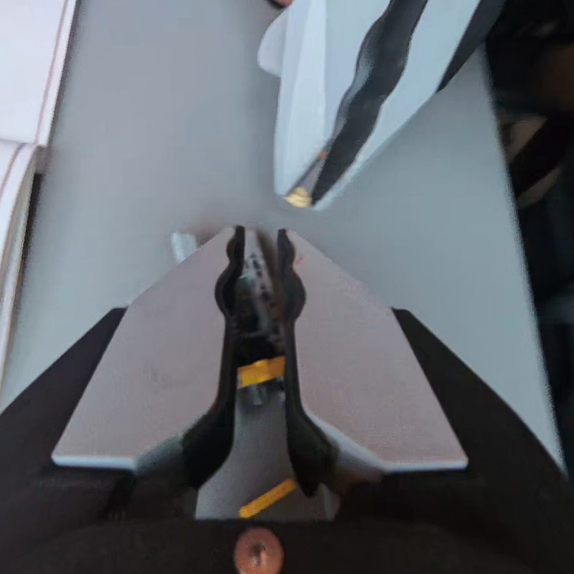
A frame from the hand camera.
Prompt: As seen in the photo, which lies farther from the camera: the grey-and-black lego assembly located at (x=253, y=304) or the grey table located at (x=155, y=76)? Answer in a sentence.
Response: The grey table is more distant.

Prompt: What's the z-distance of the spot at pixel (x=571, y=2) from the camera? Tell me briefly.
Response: 324 millimeters, roughly.

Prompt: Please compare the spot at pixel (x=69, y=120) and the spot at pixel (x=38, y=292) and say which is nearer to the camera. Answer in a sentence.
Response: The spot at pixel (x=38, y=292) is the nearer one.

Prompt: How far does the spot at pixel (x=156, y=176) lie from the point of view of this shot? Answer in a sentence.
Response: It's roughly 205 millimeters from the lens.

